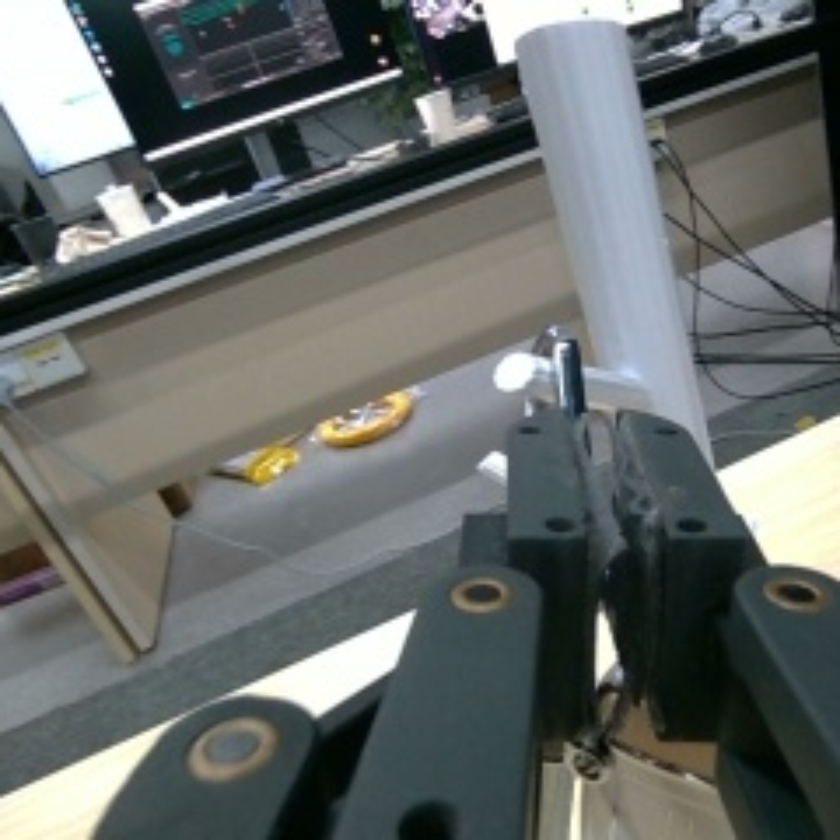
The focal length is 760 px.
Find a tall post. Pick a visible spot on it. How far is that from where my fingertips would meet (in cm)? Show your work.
Where the fingertips would meet: at (596, 470), depth ~ 11.4 cm
Tall post: at (603, 211), depth ~ 14.9 cm
Ahead = object depth - fingertip depth = 14.9 - 11.4 = 3.5 cm
Right of the fingertips ~ 0.4 cm
Down from the fingertips ~ -4.9 cm
Distance = sqrt(ahead**2 + right**2 + down**2) = sqrt(3.5**2 + 0.4**2 + (-4.9)**2) = 6.0 cm
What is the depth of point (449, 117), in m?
1.42
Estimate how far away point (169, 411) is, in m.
1.30
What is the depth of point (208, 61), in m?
1.54
